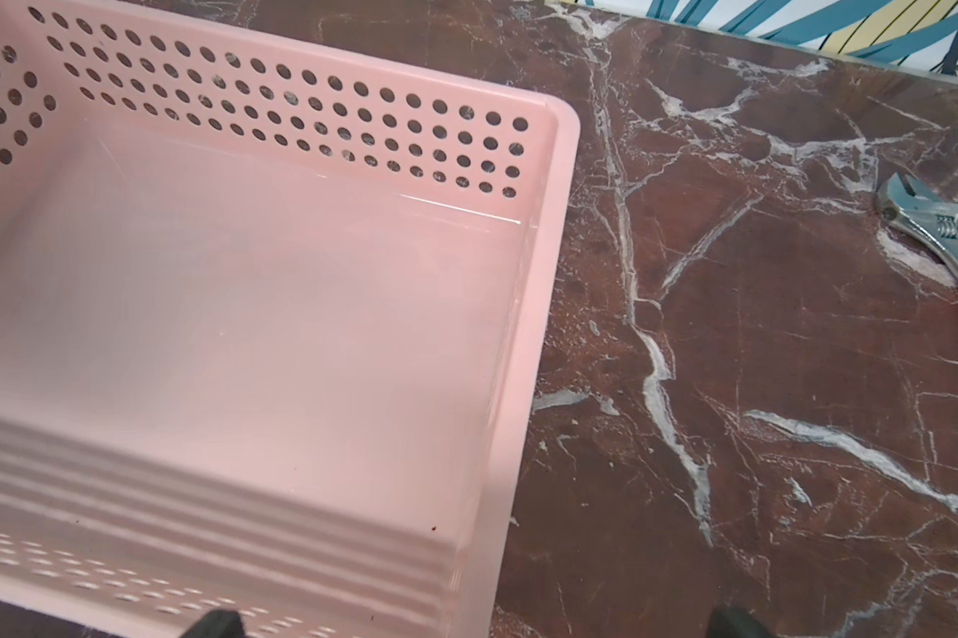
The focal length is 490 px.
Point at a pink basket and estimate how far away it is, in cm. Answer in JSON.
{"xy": [168, 341], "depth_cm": 27.2}
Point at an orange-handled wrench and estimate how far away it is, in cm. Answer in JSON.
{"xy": [938, 221], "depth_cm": 33.0}
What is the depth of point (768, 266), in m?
0.320
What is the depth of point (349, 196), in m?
0.318
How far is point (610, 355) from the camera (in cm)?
28.7
